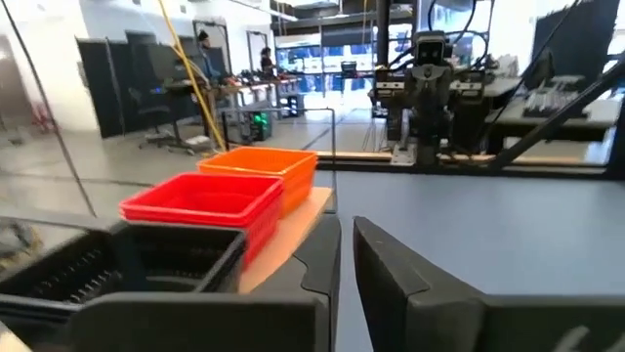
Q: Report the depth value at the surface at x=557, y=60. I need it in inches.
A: about 139.3 in
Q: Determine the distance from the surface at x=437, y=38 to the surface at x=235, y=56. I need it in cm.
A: about 494.7 cm
